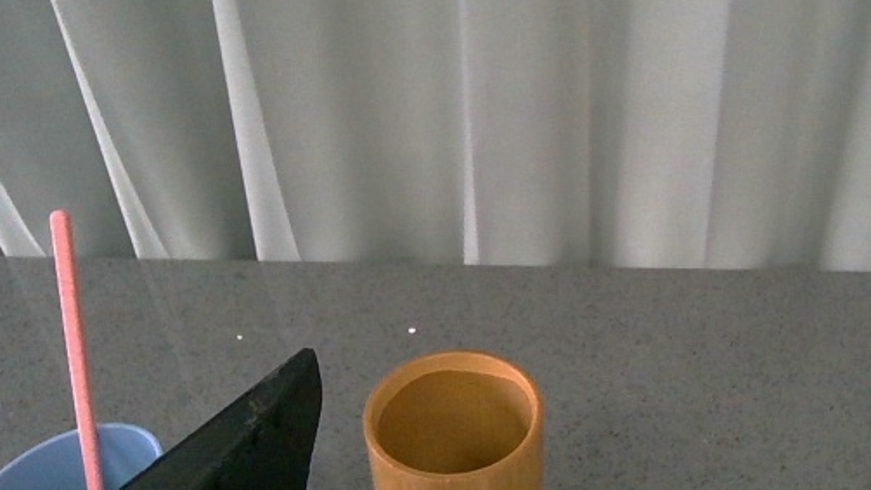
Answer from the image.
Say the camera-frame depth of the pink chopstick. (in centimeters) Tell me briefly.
About 32.5 centimeters.
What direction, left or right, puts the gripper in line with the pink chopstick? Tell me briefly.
From what I can see, left.
